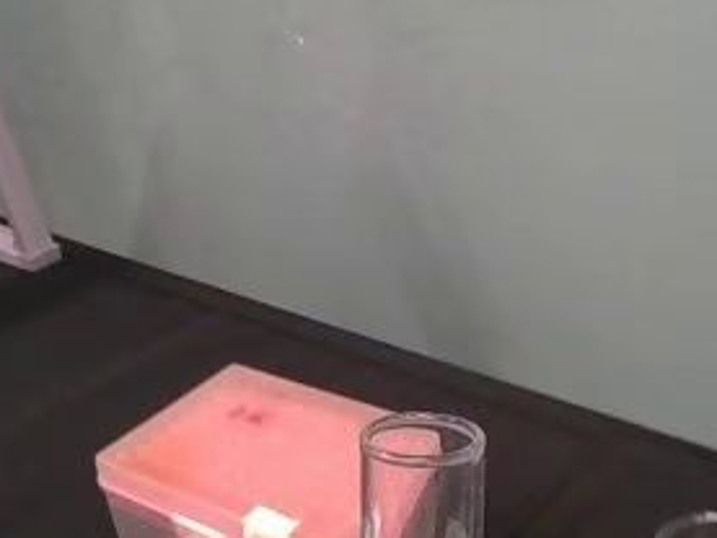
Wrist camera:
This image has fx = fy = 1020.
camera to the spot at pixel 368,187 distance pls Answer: The spot at pixel 368,187 sits about 93.4 centimeters away.
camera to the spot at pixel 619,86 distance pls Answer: The spot at pixel 619,86 sits about 72.1 centimeters away.
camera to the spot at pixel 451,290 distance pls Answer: The spot at pixel 451,290 sits about 91.6 centimeters away.
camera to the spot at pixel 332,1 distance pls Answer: The spot at pixel 332,1 sits about 87.0 centimeters away.
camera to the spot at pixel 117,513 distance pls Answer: The spot at pixel 117,513 sits about 40.1 centimeters away.
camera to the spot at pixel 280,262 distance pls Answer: The spot at pixel 280,262 sits about 106.5 centimeters away.
